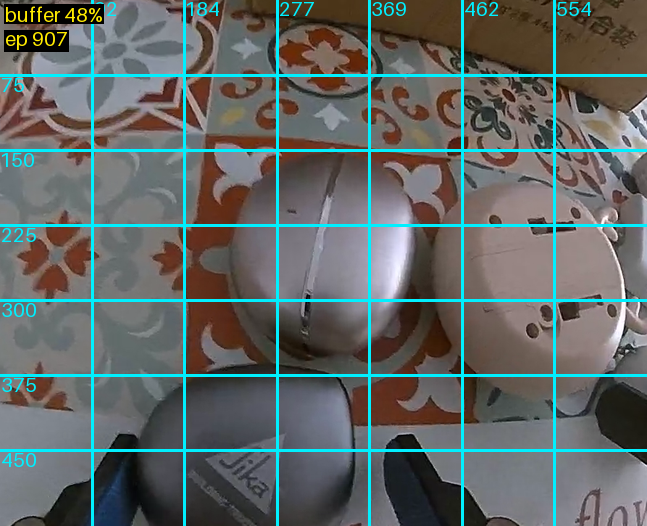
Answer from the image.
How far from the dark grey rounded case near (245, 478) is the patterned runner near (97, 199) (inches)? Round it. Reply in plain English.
The 3D distance between the patterned runner near (97, 199) and the dark grey rounded case near (245, 478) comes to 4 inches.

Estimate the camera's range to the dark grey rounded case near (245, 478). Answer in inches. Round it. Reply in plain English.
The range from the camera to the dark grey rounded case near (245, 478) is 4 inches.

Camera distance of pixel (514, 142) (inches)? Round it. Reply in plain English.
From the lens, pixel (514, 142) is about 7 inches away.

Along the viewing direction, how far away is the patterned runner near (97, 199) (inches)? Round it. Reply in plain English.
The patterned runner near (97, 199) appears at a camera distance of 5 inches.

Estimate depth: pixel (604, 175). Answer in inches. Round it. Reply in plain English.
Pixel (604, 175) is at a depth of 8 inches.

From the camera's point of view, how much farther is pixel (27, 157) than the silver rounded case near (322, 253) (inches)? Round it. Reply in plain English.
Pixel (27, 157) sits deeper in the scene than the silver rounded case near (322, 253), by 1 inch.

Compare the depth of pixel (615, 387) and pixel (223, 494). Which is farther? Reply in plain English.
Of the two, pixel (615, 387) and pixel (223, 494), the farther is pixel (615, 387).

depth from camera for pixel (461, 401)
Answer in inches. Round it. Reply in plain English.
The z-distance from the camera to pixel (461, 401) is 5 inches.

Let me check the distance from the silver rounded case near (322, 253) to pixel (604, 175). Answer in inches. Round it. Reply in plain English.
In the real scene, the silver rounded case near (322, 253) and pixel (604, 175) are separated by 7 inches, point to point.

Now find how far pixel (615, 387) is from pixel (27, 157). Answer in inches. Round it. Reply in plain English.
A string stretched from pixel (27, 157) to pixel (615, 387) would measure 9 inches.

